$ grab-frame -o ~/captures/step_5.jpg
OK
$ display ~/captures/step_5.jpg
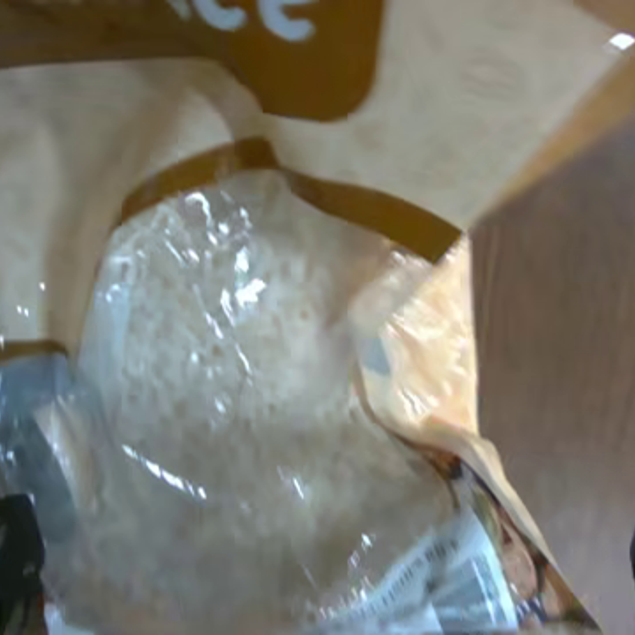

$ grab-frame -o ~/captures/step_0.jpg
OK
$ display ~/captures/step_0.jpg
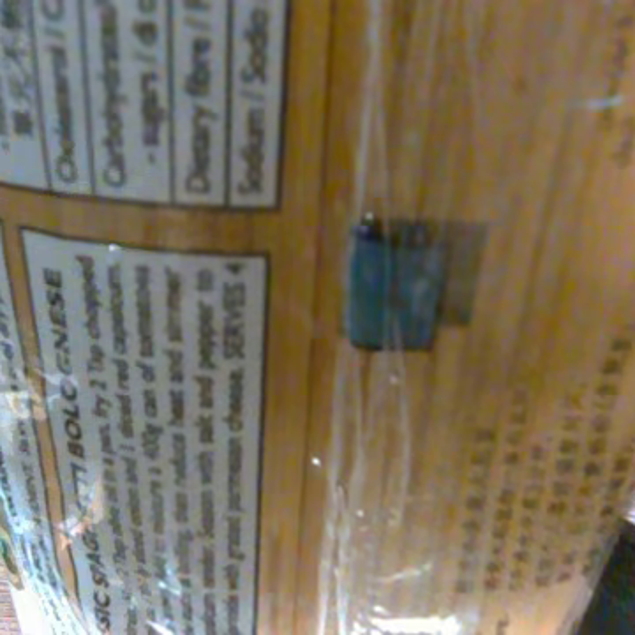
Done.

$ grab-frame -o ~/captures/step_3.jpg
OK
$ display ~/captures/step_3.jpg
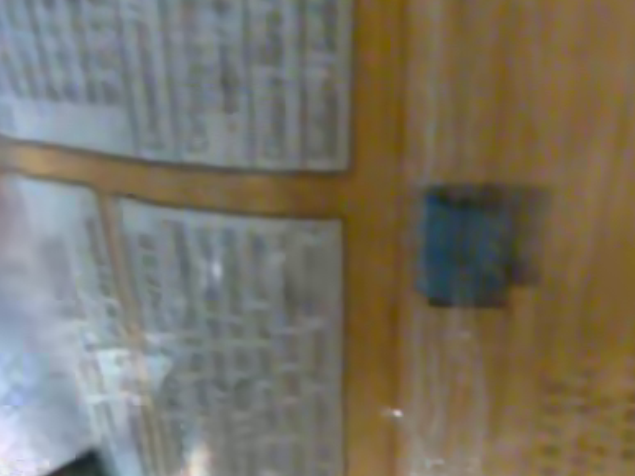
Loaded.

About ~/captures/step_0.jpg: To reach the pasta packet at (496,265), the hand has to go right.
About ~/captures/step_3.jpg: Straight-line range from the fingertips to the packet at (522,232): 6.9 centimeters.
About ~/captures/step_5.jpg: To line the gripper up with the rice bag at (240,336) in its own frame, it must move 2.4 centimeters up.
